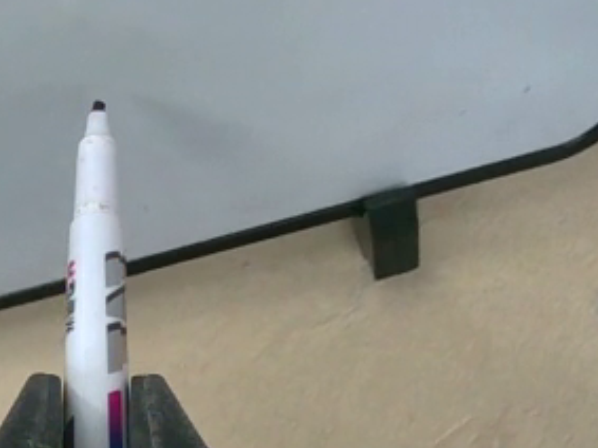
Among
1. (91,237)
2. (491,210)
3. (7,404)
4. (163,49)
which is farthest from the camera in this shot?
(491,210)

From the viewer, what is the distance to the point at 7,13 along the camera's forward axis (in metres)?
0.175

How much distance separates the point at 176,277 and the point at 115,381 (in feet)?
0.460

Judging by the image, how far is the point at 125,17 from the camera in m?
0.185

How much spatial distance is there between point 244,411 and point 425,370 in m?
0.055

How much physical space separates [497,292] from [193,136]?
116 millimetres

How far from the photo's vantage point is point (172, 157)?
21.7 cm

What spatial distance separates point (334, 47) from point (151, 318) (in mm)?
106

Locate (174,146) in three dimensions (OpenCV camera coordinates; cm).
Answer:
(-3.0, -1.8, 21.5)

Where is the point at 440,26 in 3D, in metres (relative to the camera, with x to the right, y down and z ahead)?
(0.029, -0.042, 0.212)

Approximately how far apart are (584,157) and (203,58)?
13.9cm

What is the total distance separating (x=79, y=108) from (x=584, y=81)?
0.121m

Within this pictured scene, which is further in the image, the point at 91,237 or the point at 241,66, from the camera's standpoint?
the point at 241,66

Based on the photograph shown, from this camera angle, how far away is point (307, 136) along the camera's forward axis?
0.224 metres

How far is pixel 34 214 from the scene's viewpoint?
0.218m

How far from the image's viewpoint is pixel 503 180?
28.9 centimetres

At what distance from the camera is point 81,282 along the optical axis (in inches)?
5.98

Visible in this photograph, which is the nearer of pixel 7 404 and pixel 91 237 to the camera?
pixel 91 237

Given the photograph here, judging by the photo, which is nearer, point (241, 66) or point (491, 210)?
point (241, 66)

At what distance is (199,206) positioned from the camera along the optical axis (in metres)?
0.233

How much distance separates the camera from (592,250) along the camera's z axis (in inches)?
11.44

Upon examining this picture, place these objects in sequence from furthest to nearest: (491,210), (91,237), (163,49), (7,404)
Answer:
(491,210) > (7,404) > (163,49) > (91,237)

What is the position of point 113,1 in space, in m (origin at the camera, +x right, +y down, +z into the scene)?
(-0.037, -0.044, 0.180)
